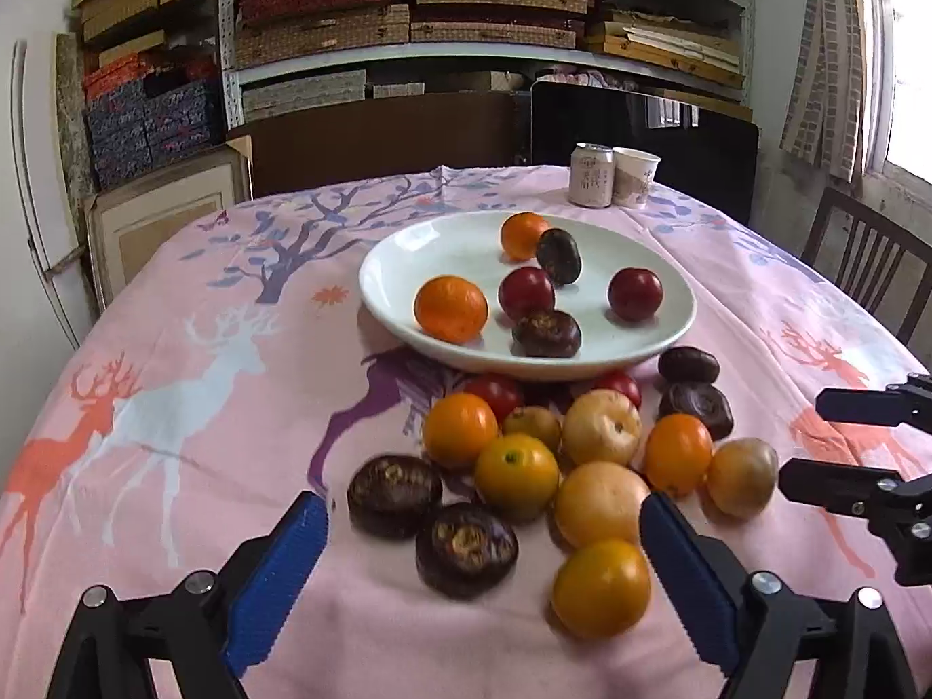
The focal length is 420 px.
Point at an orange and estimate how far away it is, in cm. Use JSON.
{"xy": [448, 306], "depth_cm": 24.2}
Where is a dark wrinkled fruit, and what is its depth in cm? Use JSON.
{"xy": [467, 552], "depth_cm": 14.9}
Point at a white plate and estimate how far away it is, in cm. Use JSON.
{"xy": [460, 245], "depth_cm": 37.9}
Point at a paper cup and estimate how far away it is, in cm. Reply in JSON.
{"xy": [633, 174], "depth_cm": 51.9}
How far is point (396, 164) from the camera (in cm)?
112.7
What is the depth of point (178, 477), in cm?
18.2
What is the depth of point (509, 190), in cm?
59.0
